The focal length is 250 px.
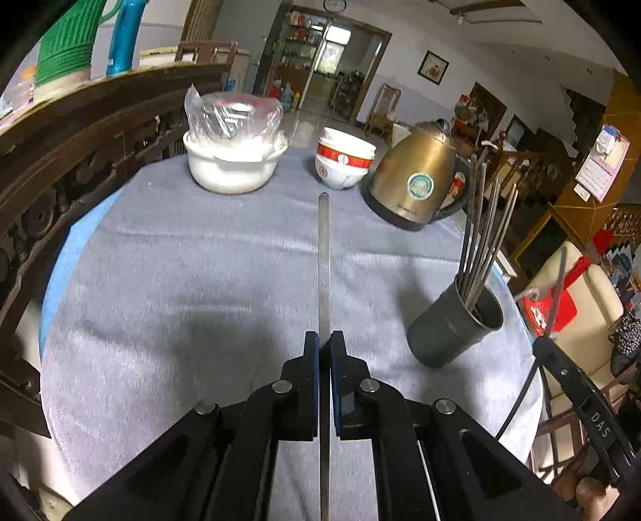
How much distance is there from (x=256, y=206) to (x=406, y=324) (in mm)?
286

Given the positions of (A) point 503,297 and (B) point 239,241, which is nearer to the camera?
(B) point 239,241

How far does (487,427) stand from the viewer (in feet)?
0.747

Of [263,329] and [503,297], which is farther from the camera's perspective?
[503,297]

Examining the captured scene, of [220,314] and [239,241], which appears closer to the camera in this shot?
[220,314]

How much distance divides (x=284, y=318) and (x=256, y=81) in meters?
2.851

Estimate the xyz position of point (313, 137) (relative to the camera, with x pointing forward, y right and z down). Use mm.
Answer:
(2745, -76, -1727)

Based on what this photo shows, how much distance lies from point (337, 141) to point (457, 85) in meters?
4.880

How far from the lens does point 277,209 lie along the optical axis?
385 mm

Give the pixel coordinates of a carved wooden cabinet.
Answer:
(60, 160)

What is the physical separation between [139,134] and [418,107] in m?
4.715

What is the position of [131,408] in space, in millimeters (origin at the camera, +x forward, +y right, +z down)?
(143, -164, 117)

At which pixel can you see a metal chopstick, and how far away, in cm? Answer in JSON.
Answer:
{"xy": [323, 257], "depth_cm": 12.2}

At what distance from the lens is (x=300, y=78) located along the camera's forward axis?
3193mm

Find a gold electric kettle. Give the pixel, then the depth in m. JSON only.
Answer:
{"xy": [417, 180], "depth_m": 0.403}

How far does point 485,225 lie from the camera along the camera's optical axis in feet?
0.786

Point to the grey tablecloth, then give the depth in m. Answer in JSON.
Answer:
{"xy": [180, 289], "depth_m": 0.239}

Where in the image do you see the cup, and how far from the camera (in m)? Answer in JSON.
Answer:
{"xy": [453, 333], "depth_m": 0.228}

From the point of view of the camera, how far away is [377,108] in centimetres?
353.2

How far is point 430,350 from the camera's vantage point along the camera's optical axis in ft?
0.847

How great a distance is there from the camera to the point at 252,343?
0.755 feet

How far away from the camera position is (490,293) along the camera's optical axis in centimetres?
24.8
